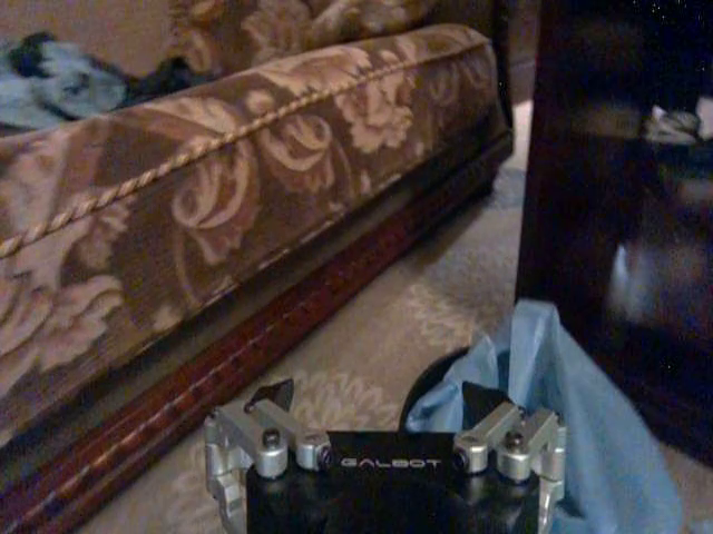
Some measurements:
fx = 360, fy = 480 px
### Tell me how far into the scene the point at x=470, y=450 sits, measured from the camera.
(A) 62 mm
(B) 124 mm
B

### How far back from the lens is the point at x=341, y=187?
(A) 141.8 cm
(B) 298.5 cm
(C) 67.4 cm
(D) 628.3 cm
C

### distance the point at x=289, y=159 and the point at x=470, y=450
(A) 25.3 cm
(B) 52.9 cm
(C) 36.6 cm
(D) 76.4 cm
B

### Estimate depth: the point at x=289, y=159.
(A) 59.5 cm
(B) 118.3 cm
A

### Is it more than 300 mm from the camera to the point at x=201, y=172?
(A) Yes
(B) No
A

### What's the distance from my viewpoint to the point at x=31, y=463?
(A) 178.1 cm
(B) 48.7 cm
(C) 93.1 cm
B

